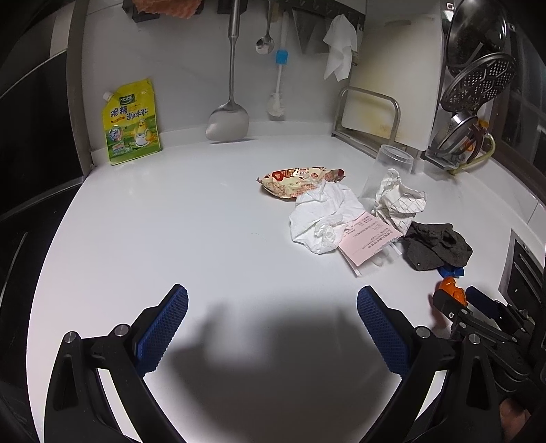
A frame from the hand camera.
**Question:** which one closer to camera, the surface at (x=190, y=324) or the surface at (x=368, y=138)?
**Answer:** surface at (x=190, y=324)

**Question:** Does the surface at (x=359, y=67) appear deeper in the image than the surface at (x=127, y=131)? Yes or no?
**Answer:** Yes

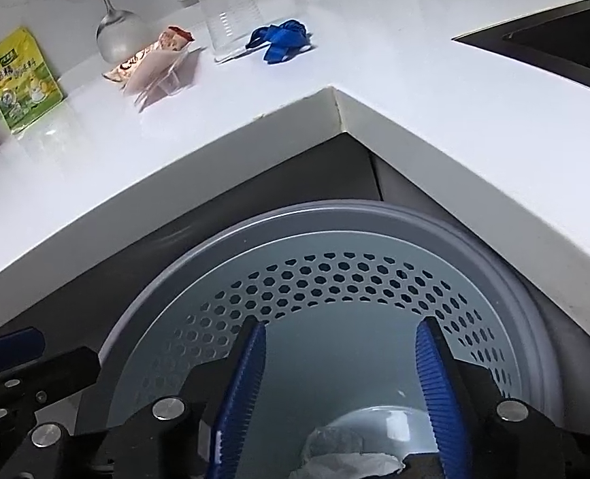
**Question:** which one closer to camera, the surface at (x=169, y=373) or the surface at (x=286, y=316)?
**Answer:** surface at (x=169, y=373)

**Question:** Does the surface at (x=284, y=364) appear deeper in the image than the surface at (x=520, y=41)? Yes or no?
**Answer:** Yes

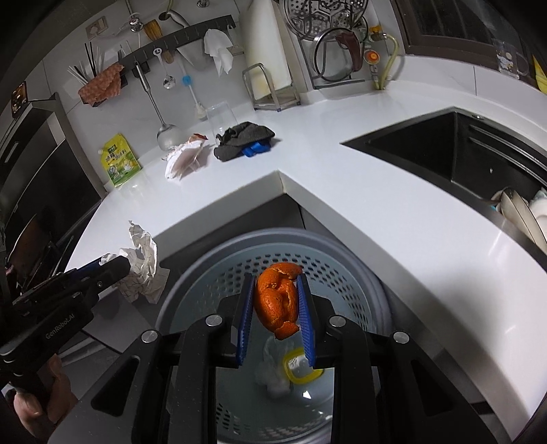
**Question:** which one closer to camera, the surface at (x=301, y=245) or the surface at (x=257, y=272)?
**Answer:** surface at (x=301, y=245)

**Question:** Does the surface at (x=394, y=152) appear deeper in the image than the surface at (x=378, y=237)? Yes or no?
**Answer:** Yes

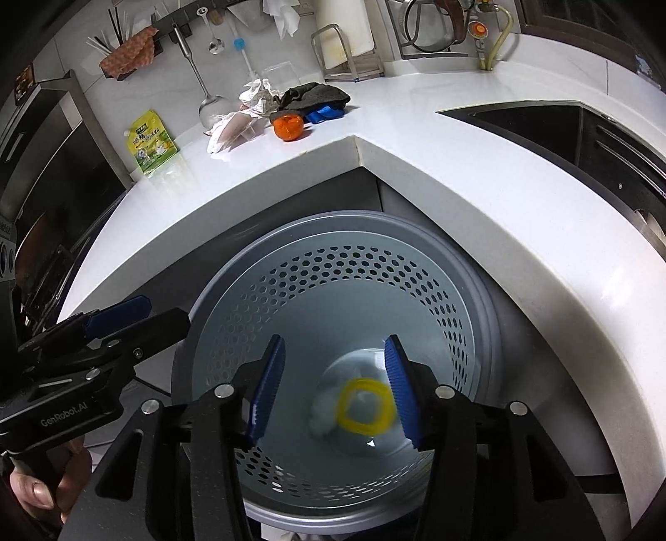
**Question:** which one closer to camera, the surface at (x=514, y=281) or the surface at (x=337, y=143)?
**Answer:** surface at (x=514, y=281)

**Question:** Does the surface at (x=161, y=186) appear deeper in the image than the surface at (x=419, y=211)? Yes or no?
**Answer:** Yes

